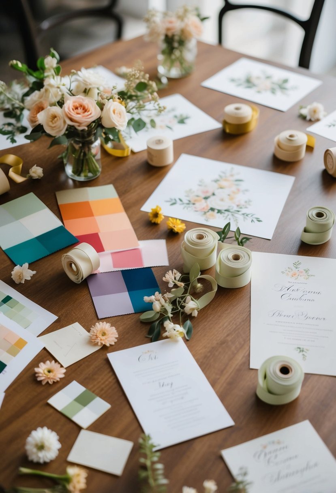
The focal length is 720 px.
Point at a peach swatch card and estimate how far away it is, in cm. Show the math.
Location: (97, 218)
Endpoints: (60, 191), (136, 247)
Apparent size = sqrt((136 - 60)^2 + (247 - 191)^2) = 94 px
Real size ≈ 18.2 cm
Depth = focal length * real size / apparent size = 720 * 18.2 / 94 = 139.4 cm
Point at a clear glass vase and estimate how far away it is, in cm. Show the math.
Location: (83, 155)
Endpoints: (80, 181), (86, 130)
Apparent size = sqrt((86 - 80)^2 + (181 - 130)^2) = 51 px
Real size ≈ 10.3 cm
Depth = focal length * real size / apparent size = 720 * 10.3 / 51 = 145.4 cm
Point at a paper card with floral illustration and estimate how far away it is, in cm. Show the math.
Location: (223, 195)
Endpoints: (157, 187), (285, 201)
Apparent size = sqrt((285 - 157)^2 + (201 - 187)^2) = 129 px
Real size ≈ 25.3 cm
Depth = focal length * real size / apparent size = 720 * 25.3 / 129 = 141.2 cm
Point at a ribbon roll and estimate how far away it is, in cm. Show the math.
Location: (279, 380)
Endpoints: (266, 401), (292, 359)
Apparent size = sqrt((292 - 266)^2 + (401 - 359)^2) = 49 px
Real size ≈ 7.5 cm
Depth = focal length * real size / apparent size = 720 * 7.5 / 49 = 110.2 cm
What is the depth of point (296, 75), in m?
1.765
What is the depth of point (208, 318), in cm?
119.7
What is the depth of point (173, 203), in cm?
141.2
